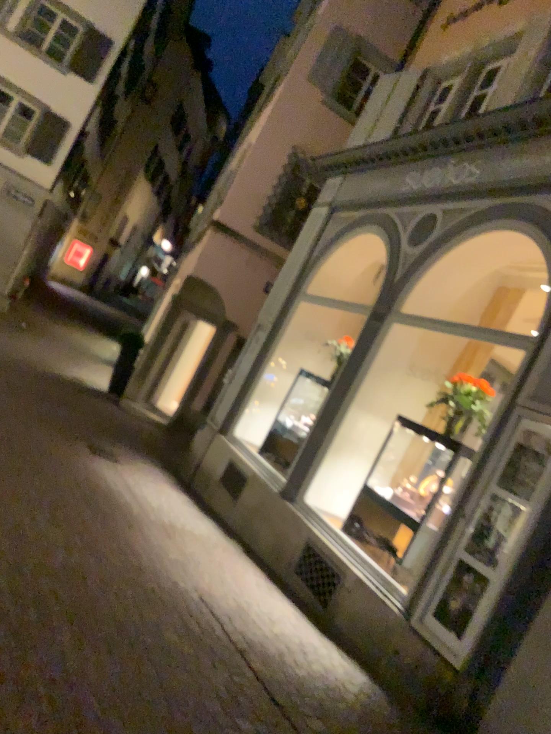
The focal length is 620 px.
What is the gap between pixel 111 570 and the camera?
150 inches

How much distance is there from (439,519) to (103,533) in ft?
8.05

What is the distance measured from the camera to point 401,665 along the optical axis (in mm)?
3877

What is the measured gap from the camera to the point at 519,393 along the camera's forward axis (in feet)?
13.4

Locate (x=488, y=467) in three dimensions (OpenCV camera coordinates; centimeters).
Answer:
(140, 71, 406)

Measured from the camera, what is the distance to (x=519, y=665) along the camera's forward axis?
3.42m

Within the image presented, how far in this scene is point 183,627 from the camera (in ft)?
11.4

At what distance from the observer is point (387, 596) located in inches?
171

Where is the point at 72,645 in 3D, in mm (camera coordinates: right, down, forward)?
(-888, 1252, 2701)

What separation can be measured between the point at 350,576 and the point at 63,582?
226 centimetres

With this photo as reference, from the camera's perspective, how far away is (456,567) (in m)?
3.96

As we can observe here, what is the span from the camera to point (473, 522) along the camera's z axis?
13.0 feet

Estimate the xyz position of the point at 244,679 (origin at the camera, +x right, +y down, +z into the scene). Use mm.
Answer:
(-159, 1651, 3180)

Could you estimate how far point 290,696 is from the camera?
3.20 metres
